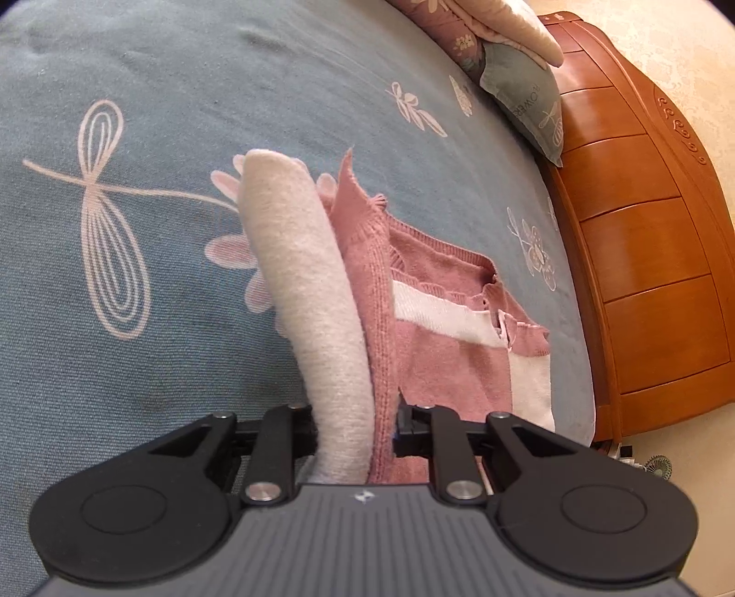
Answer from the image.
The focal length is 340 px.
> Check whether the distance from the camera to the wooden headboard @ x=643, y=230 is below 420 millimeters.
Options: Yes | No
No
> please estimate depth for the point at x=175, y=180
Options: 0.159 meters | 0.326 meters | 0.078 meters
0.159 meters
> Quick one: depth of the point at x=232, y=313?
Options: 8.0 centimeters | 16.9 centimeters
16.9 centimeters
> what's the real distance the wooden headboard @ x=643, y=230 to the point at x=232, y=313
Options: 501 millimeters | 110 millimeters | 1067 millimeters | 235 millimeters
1067 millimeters
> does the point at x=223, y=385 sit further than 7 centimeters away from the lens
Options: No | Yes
Yes
